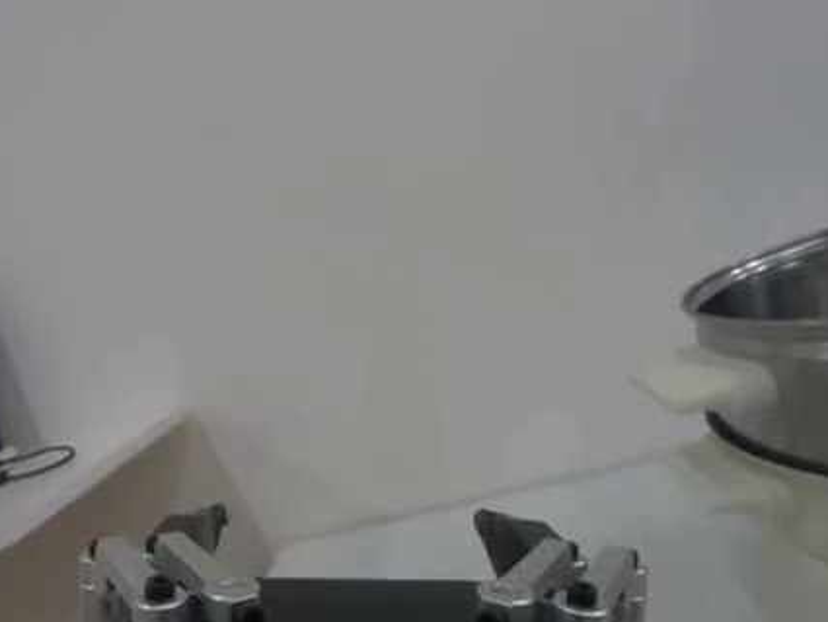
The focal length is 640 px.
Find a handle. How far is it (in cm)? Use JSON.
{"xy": [700, 379], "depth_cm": 32.8}
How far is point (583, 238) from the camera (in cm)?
66.6
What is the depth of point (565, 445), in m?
0.705
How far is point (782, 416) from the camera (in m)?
0.302
